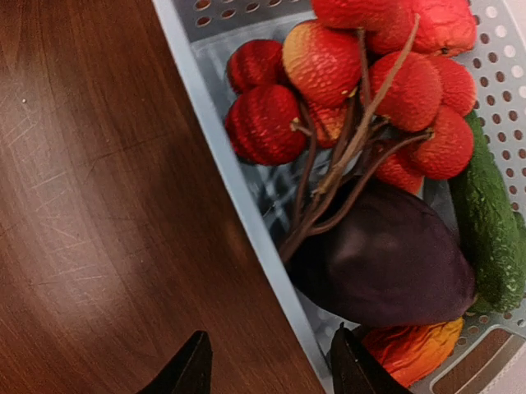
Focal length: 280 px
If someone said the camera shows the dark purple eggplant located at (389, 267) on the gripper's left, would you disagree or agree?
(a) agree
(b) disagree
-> (b) disagree
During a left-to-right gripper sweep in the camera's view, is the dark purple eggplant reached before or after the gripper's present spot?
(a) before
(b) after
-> (b) after
